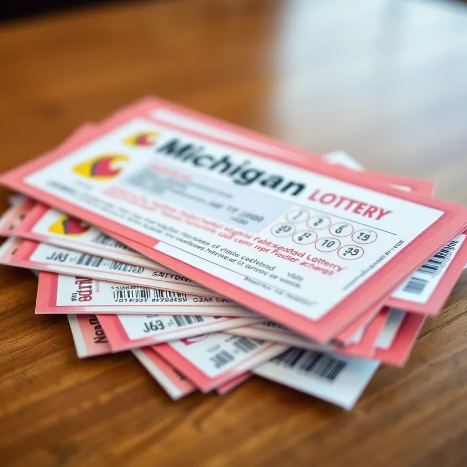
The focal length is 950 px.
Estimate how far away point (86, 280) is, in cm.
31.2
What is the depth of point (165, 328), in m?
0.29
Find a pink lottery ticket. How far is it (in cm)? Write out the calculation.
Location: (244, 214)
Edges: (2, 176), (429, 256)
Size in pixels = √((429 - 2)² + (256 - 176)²) = 434 px
Real size ≈ 15.0 cm
Distance from the camera = focal length · real size / size in pixels = 950 · 15.0 / 434 = 32.8 cm
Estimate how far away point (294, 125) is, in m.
0.41
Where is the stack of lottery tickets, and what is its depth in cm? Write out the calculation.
Location: (231, 252)
Edges: (3, 217), (452, 287)
Size in pixels = √((452 - 3)² + (287 - 217)²) = 454 px
Real size ≈ 14.8 cm
Distance from the camera = focal length · real size / size in pixels = 950 · 14.8 / 454 = 31.0 cm
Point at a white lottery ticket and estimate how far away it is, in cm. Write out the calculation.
Location: (321, 375)
Edges: (255, 368), (368, 380)
Size in pixels = √((368 - 255)² + (380 - 368)²) = 114 px
Real size ≈ 3.4 cm
Distance from the camera = focal length · real size / size in pixels = 950 · 3.4 / 114 = 28.3 cm
